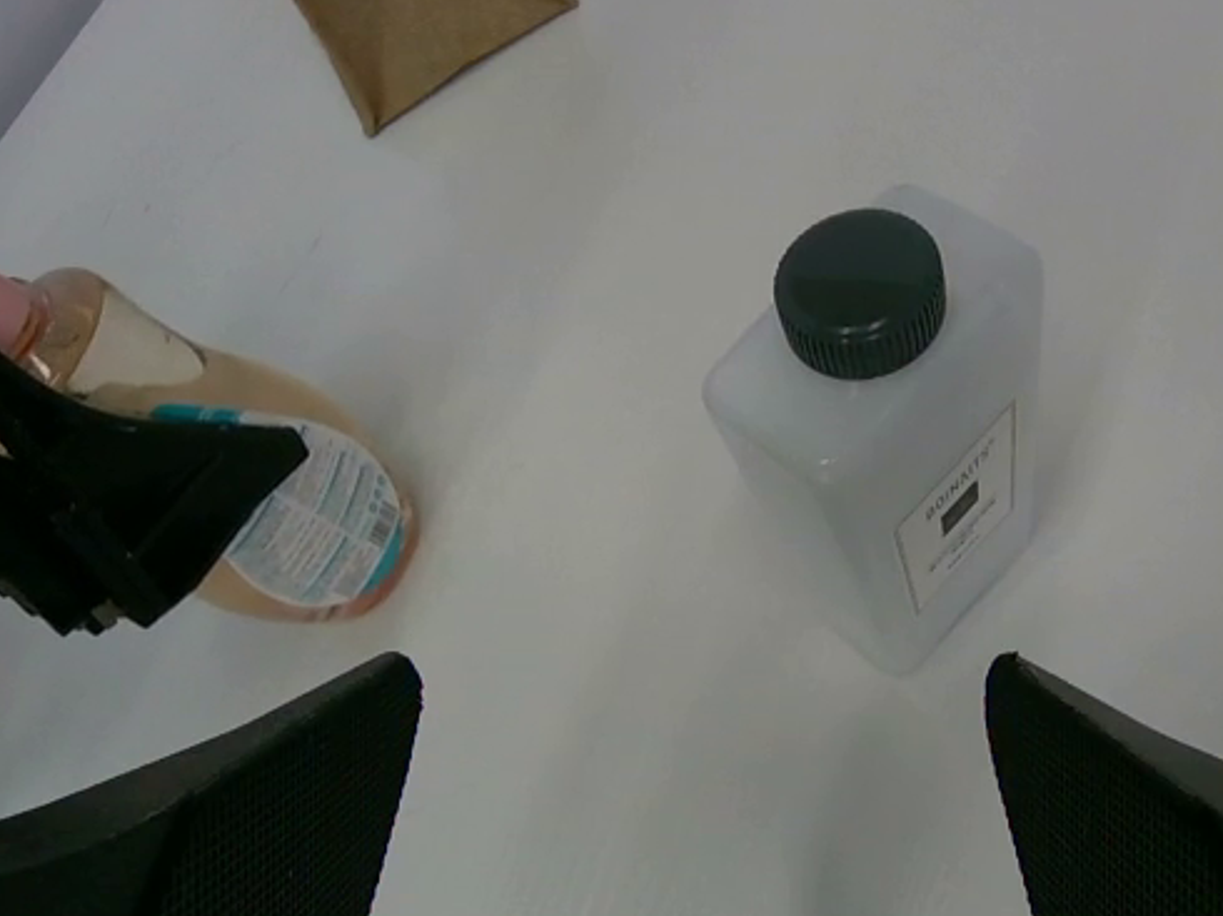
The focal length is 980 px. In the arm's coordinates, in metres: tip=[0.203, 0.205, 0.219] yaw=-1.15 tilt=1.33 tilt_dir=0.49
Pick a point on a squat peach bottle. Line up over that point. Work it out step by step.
Squat peach bottle: pixel (300, 517)
Where the gripper would land: (892, 857)
Gap right in the picture ~ -0.196 m
Gap up in the picture ~ 0.120 m
Picture right, in the arm's axes = (cos(yaw), sin(yaw)) = (cos(-1.15), sin(-1.15)) = (0.408, -0.913)
Picture up, in the arm's axes = (-sin(yaw), cos(yaw)) = (0.913, 0.408)
Move = gap right * picture right + gap up * picture up = -0.196 * (0.408, -0.913) + 0.120 * (0.913, 0.408) = (0.030, 0.228) m
Goal = tip + move = (0.203, 0.205) + (0.030, 0.228) = (0.233, 0.433) m
Distance to move = sqrt(0.030**2 + 0.228**2) = 0.230 m
Already lined up (within 0.02 m)? 0.230 >= 0.02, so no
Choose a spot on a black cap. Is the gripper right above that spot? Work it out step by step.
Black cap: pixel (862, 290)
Where the gripper would land: (892, 857)
Gap right in the picture ~ 0.027 m (measured parallel to the ground, though from here the point appears left of the landing spot)
Gap up in the picture ~ 0.087 m
Picture right, in the arm's axes = (cos(yaw), sin(yaw)) = (cos(-1.15), sin(-1.15)) = (0.408, -0.913)
Picture up, in the arm's axes = (-sin(yaw), cos(yaw)) = (0.913, 0.408)
Move = gap right * picture right + gap up * picture up = 0.027 * (0.408, -0.913) + 0.087 * (0.913, 0.408) = (0.090, 0.011) m
Goal = tip + move = (0.203, 0.205) + (0.090, 0.011) = (0.293, 0.216) m
Distance to move = sqrt(0.090**2 + 0.011**2) = 0.091 m
Lined up (within 0.02 m)? 0.091 >= 0.02, so no
